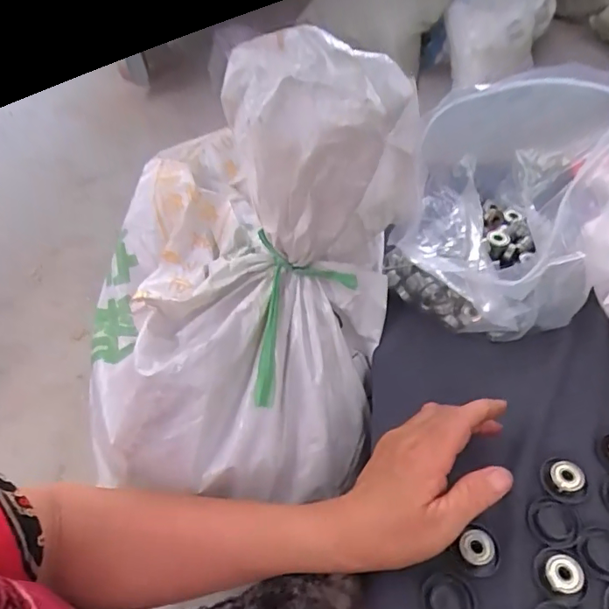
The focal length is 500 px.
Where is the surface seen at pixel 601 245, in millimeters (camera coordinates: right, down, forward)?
(216, -43, 363)

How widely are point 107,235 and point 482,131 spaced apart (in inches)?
40.71

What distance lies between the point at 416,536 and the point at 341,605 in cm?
10.5

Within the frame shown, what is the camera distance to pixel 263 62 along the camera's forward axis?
1.230 ft

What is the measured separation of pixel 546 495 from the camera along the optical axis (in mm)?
359

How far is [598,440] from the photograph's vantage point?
0.383 m

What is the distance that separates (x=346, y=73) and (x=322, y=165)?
6.0cm

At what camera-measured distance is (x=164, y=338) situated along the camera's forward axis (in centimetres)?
40.3

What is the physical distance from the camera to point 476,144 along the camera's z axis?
1.494 feet

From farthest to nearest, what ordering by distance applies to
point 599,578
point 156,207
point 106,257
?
point 106,257, point 156,207, point 599,578

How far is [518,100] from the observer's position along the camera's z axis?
393 millimetres

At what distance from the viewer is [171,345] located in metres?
0.409

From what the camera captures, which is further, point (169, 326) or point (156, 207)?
point (156, 207)

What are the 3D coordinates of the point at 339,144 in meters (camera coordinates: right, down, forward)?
(0.022, -0.101, 0.317)

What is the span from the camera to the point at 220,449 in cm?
38.0

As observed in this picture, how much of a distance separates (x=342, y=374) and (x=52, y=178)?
1.190 m

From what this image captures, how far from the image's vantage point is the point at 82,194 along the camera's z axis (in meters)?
1.300

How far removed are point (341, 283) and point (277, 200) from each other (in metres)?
0.103

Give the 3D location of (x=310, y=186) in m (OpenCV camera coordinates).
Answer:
(0.004, -0.085, 0.360)

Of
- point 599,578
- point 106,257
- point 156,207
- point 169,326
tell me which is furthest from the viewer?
point 106,257

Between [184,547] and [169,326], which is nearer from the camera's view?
[184,547]

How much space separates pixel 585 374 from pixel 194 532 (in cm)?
32.9

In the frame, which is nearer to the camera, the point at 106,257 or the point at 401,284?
the point at 401,284
